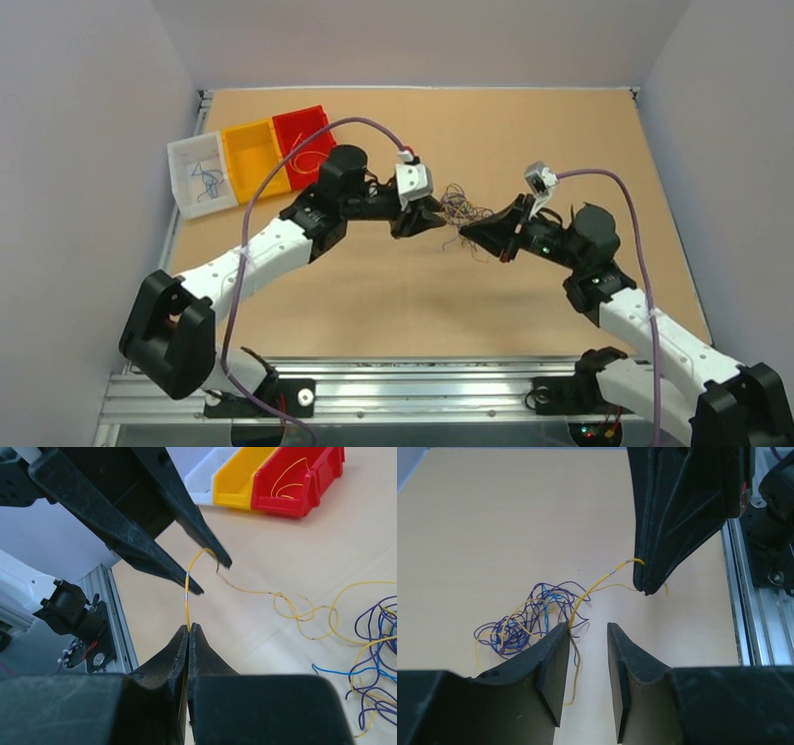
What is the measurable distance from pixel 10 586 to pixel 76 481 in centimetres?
36.3

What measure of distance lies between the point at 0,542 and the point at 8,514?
0.276 ft

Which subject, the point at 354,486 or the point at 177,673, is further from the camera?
the point at 354,486

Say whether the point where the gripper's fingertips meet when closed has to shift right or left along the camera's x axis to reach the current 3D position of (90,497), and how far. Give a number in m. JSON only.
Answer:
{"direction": "left", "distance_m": 0.059}

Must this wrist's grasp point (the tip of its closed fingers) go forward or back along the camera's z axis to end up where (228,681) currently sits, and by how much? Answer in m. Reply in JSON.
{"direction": "back", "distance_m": 0.116}

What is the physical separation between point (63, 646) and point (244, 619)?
1.511ft

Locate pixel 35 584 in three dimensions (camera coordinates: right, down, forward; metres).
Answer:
(-0.288, -0.023, 0.426)

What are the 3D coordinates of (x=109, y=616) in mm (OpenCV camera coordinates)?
(-208, 44, 565)

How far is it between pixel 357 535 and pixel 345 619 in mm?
161

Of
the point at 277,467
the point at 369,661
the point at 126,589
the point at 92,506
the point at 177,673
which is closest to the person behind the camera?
the point at 177,673

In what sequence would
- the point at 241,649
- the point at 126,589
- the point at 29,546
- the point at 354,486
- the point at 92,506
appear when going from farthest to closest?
1. the point at 29,546
2. the point at 126,589
3. the point at 354,486
4. the point at 241,649
5. the point at 92,506

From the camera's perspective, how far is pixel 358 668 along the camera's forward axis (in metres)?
0.283

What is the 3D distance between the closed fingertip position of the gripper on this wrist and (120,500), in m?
0.096

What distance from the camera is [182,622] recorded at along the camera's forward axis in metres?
0.460

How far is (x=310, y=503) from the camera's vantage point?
0.459m

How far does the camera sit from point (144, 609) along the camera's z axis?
53.2cm

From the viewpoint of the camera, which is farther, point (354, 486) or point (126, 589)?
point (126, 589)

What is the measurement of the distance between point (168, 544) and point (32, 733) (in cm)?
64.5

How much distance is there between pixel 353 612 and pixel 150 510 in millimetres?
294

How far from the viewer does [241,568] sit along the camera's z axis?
0.471 meters

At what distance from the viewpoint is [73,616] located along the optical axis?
18.42 inches

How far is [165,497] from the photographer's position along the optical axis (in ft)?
0.535

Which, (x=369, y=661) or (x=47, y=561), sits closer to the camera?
(x=369, y=661)

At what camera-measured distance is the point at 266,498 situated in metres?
0.496

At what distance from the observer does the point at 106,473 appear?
151 mm

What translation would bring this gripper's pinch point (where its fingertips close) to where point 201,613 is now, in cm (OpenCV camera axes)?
(0.8, 0.9, 30.1)

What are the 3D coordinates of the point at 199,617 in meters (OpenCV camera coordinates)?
(0.000, 0.036, 0.447)
